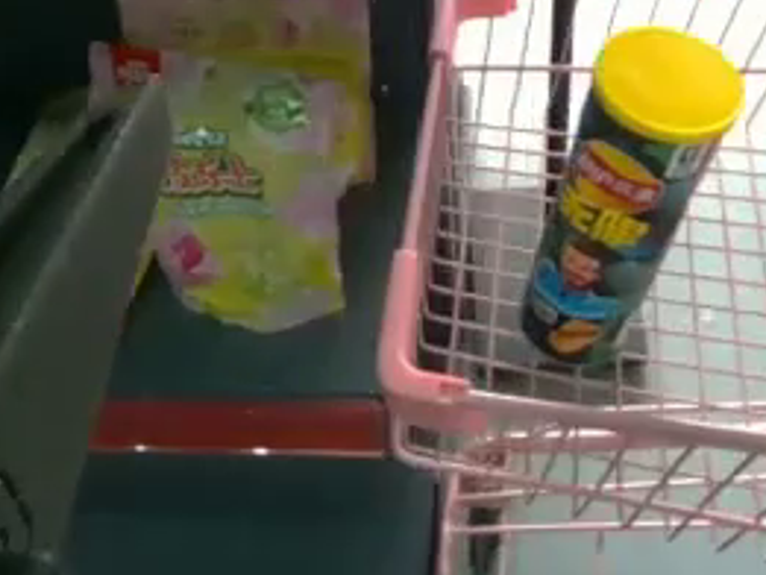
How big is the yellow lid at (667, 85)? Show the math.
Physical span ≈ 6.6 cm
Edge pixels: (596, 61), (738, 109)
Span in pixels = sqrt((738 - 596)^2 + (109 - 61)^2) = 150 px
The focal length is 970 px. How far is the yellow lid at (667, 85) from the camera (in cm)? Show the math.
Distance from the camera = focal length * physical span / span in pixels = 970 * 6.6 / 150 = 42.7 cm
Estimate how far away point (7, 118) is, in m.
0.846
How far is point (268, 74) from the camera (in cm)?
60.3
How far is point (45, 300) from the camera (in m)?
0.088
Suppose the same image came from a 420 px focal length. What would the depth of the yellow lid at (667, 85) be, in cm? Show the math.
Distance from the camera = focal length * physical span / span in pixels = 420 * 6.6 / 150 = 18.5 cm
